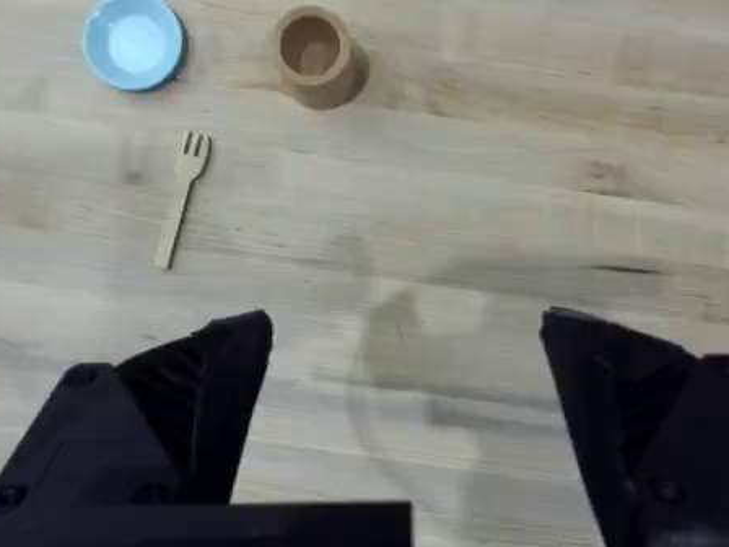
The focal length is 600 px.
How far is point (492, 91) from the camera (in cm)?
48.6
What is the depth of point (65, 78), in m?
0.485
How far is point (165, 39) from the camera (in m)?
0.480
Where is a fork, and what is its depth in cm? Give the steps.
Pixel: (194, 153)
Opposite edges: (159, 266), (200, 134)
Size in pixels = √((200 − 159)² + (266 − 134)²) = 138 px
Physical size ≈ 11.3 cm
Depth = focal length × physical size / size in pixels = 600 × 11.3 / 138 = 49.1 cm
